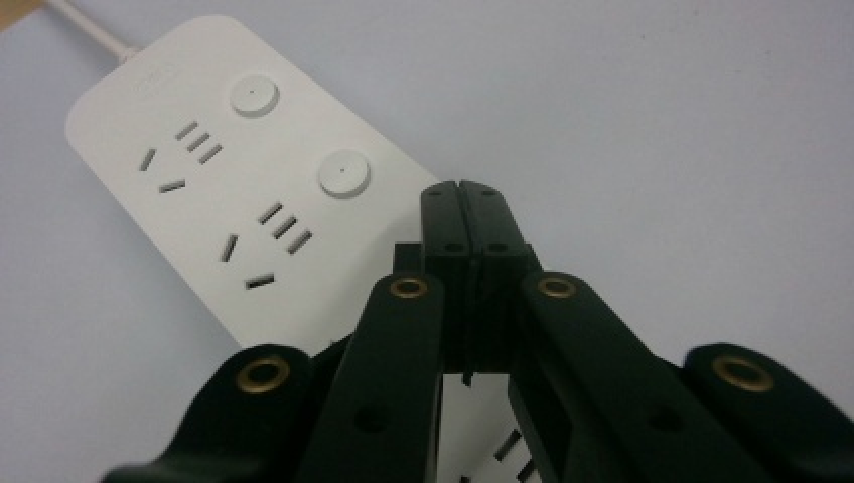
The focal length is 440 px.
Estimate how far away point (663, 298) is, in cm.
13.7
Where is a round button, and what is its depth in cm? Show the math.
Position in the image: (252, 91)
Endpoints: (235, 105), (274, 86)
Apparent size = √((274 - 235)² + (105 - 86)²) = 43 px
Physical size ≈ 1.4 cm
Depth = focal length × physical size / apparent size = 440 × 1.4 / 43 = 14.3 cm
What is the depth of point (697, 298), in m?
0.136
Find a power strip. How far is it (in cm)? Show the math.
Position in the image: (268, 190)
Endpoints: (174, 264), (321, 88)
Apparent size = √((321 - 174)² + (264 - 88)²) = 229 px
Physical size ≈ 6.8 cm
Depth = focal length × physical size / apparent size = 440 × 6.8 / 229 = 13.1 cm
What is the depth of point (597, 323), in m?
0.068
